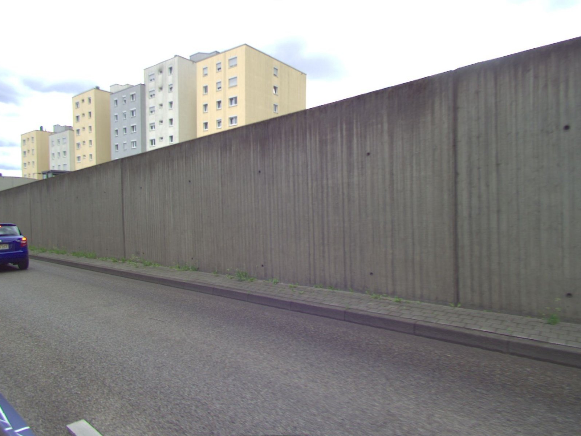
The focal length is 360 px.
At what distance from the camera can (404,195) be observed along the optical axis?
18.5 feet

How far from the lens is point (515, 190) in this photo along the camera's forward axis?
15.5 ft

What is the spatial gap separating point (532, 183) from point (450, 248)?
4.24ft

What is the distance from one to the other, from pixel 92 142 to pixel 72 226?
62.6 m

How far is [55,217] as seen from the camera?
51.7 ft

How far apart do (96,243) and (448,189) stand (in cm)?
1223

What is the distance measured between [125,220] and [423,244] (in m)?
9.53

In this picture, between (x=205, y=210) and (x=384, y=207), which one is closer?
(x=384, y=207)

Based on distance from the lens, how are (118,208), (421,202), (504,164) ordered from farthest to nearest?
(118,208)
(421,202)
(504,164)

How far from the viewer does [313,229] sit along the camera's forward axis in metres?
6.77

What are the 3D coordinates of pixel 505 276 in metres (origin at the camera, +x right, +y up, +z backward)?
(2.80, -0.74, -4.81)

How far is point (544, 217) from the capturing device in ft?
14.9

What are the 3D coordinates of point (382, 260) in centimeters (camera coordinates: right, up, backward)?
(149, -67, -590)

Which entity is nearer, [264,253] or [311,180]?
[311,180]

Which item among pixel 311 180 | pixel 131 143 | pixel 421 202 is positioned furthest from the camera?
pixel 131 143

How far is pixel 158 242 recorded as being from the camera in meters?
10.3

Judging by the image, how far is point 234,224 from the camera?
27.0 ft

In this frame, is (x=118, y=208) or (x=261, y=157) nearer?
(x=261, y=157)

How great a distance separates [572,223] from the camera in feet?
14.4

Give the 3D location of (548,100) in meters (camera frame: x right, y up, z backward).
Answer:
(3.12, 1.38, -4.47)

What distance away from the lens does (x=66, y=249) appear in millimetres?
14984

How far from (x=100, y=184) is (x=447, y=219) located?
11689 mm

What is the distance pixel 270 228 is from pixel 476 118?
4118 millimetres
